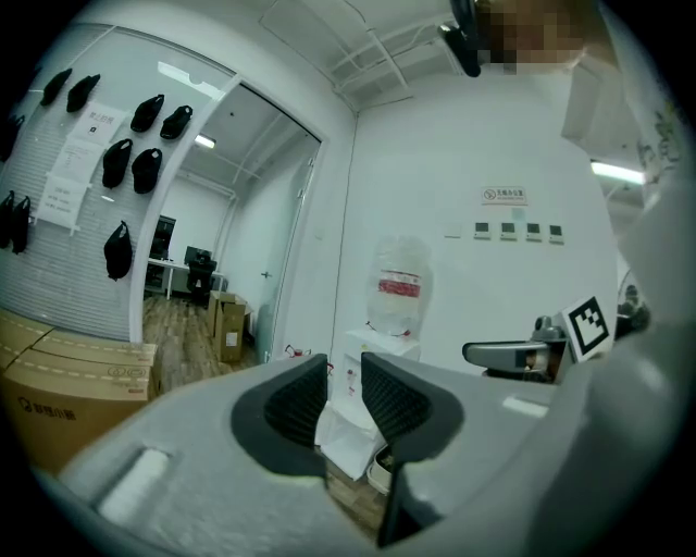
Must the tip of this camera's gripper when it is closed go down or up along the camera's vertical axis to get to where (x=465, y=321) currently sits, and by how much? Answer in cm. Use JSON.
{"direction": "down", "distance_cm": 16.8}

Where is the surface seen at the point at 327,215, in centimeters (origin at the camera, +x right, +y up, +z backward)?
(-18.2, 52.8, -139.4)

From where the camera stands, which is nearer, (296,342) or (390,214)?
(390,214)

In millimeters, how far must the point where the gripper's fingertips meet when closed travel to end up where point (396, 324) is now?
649

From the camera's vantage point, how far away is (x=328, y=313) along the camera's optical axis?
47.34 inches

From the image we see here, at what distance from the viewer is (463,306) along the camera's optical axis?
70.0 centimetres

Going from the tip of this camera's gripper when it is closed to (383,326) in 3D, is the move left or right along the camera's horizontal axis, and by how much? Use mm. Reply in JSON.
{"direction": "right", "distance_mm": 152}

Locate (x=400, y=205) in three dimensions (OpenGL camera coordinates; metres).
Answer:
(0.343, 0.465, -1.005)

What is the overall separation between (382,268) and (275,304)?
2.803 ft

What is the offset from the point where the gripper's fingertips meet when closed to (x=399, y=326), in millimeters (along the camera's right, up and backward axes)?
(222, -178, -595)

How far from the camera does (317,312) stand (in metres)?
1.281

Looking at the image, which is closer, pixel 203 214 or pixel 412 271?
pixel 412 271

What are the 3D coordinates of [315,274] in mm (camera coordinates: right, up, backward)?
(-272, 8, -1353)

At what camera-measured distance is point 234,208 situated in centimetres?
360.7

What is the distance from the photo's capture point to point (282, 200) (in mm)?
2170

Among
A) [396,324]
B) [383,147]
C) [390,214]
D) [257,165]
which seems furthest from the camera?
[257,165]

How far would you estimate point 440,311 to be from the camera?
764 millimetres

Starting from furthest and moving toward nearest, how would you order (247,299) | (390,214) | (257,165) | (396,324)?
(257,165)
(247,299)
(390,214)
(396,324)

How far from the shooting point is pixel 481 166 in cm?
71.2

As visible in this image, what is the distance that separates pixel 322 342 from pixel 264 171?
3873 mm

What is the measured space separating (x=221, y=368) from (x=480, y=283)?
85.40 inches

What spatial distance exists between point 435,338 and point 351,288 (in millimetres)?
606

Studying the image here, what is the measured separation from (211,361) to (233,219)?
12.019ft

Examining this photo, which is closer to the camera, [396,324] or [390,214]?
[396,324]

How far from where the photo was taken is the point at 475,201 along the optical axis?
0.723 meters

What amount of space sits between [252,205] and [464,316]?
12.898 feet

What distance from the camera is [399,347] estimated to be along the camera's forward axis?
0.643 m
